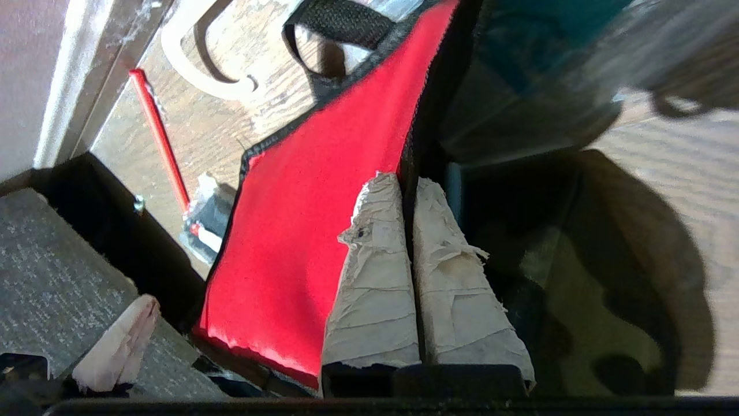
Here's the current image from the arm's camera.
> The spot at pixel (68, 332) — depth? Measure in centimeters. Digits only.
53.5
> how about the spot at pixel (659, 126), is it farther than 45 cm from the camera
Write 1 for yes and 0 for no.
0
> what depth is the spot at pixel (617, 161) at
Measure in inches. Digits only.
8.3
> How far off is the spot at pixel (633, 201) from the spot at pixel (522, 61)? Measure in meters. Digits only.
0.109
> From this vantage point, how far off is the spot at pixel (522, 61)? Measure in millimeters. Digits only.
199
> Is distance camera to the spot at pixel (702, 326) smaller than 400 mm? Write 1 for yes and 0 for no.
1
